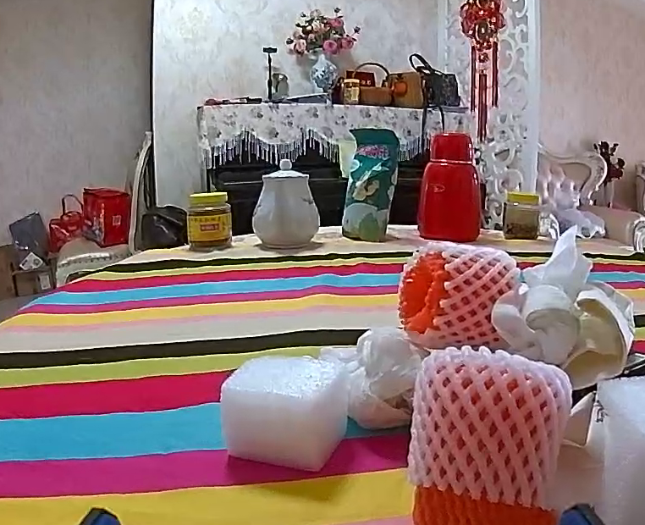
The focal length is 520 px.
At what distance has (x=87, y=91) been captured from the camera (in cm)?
364.1

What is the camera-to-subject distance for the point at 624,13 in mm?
3592

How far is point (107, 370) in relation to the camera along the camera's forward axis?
446 millimetres

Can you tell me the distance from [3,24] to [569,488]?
4.593 m

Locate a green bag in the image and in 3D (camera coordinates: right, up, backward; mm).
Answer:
[373, 186], at (102, 156, -1054)

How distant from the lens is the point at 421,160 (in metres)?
2.962

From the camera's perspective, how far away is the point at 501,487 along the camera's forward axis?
0.207 meters

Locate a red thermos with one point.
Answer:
(449, 186)

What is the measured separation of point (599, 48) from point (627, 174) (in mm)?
1074

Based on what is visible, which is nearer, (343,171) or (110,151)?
(343,171)

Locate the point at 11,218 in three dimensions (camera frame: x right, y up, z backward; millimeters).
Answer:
(-2470, 466, -3650)

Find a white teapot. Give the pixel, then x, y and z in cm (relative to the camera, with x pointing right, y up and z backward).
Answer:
(286, 212), at (-6.6, 9.4, -96.7)

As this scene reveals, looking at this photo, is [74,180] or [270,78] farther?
[74,180]

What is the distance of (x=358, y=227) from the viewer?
1072 millimetres

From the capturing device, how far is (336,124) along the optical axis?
278.7 cm

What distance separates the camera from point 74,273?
2.827 m

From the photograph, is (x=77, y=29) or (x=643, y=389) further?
(x=77, y=29)

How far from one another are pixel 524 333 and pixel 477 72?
2945mm

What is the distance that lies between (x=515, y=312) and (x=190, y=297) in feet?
1.557

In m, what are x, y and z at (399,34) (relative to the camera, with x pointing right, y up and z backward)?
(0.474, 1.491, -3.121)
